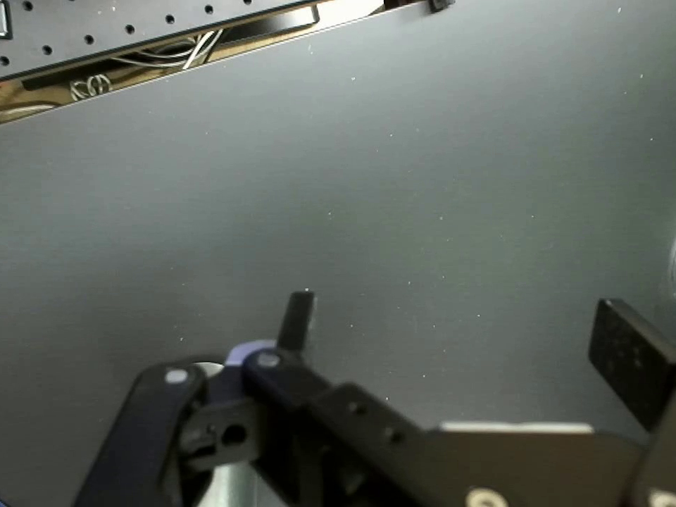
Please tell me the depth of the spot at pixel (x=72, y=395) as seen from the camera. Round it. 47 cm.
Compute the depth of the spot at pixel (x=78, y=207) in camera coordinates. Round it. 43 cm.
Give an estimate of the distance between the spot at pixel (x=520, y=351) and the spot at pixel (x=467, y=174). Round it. 21 cm.
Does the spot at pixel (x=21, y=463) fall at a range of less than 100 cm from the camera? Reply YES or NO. YES.
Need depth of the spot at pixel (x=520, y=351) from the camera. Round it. 56 cm.
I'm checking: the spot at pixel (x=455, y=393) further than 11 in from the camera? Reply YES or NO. YES.
